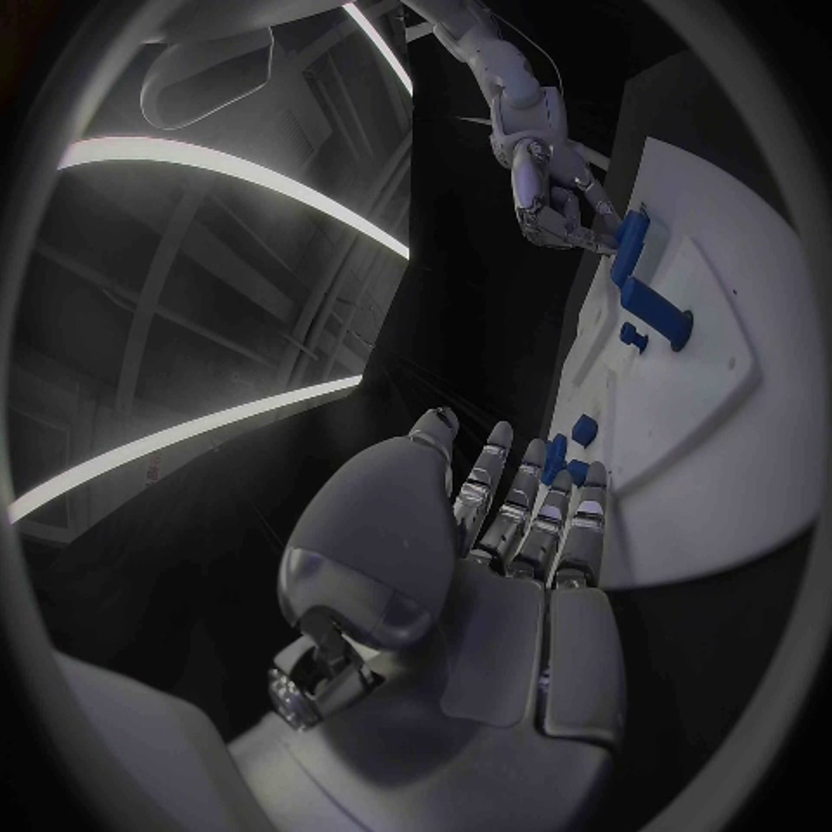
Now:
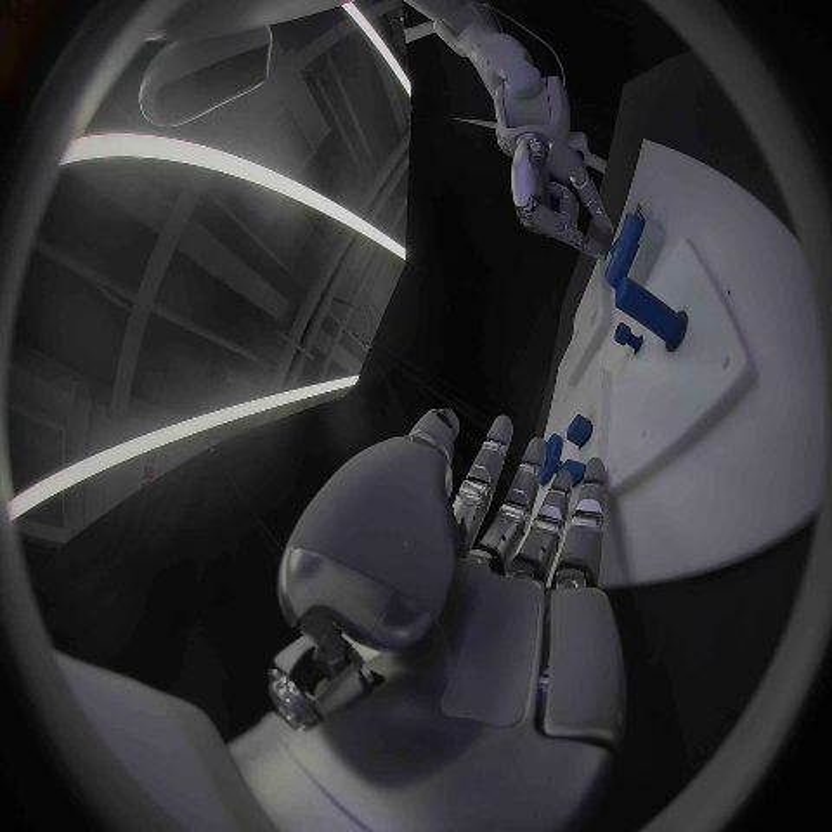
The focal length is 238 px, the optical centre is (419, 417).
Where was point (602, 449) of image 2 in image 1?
[607, 450]
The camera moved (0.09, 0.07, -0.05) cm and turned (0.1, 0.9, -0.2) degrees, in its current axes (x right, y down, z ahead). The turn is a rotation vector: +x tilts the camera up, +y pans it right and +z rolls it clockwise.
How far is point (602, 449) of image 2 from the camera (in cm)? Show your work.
Match in image 1: (607, 450)
Lens distortion: too large to triangulate
Depth by eye ≈ 13.2 cm
